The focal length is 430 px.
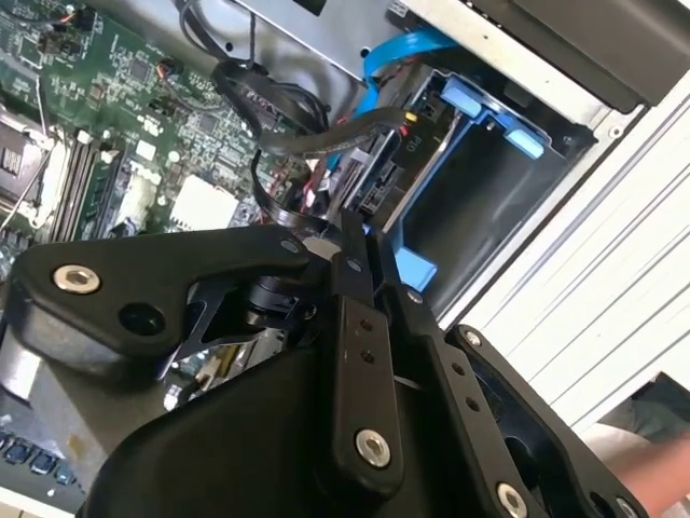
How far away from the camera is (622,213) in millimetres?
341

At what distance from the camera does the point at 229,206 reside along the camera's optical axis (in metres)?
0.34

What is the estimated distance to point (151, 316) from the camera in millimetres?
74

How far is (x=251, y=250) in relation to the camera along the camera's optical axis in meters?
0.10

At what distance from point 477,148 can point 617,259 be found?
0.17 metres

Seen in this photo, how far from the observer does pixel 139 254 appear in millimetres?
83

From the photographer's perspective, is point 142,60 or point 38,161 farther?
point 38,161

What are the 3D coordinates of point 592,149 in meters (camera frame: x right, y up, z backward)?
(0.097, 0.042, -0.165)

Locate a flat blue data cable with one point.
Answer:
(399, 49)

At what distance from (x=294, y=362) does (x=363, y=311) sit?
0.071ft

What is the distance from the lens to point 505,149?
0.819ft

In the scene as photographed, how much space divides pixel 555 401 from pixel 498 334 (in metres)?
0.11

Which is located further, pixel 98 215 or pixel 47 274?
pixel 98 215

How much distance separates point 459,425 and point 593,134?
13.7 centimetres

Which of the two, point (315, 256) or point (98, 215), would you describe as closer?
point (315, 256)

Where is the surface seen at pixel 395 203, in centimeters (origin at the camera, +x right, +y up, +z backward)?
(2.4, 2.5, -19.9)

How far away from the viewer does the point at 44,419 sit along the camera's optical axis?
0.07m

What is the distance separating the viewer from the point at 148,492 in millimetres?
53
